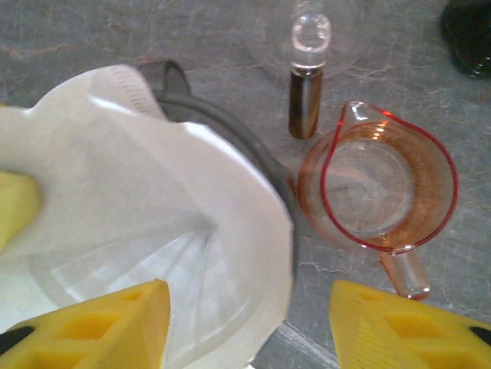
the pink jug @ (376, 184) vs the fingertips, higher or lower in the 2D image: higher
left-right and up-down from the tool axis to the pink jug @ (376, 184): 108 millimeters right, 40 millimeters down
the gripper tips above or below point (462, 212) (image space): below
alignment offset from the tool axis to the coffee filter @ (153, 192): 37 millimeters left, 19 millimeters up
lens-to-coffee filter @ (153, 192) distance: 115 millimeters
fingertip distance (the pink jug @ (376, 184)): 195 millimeters
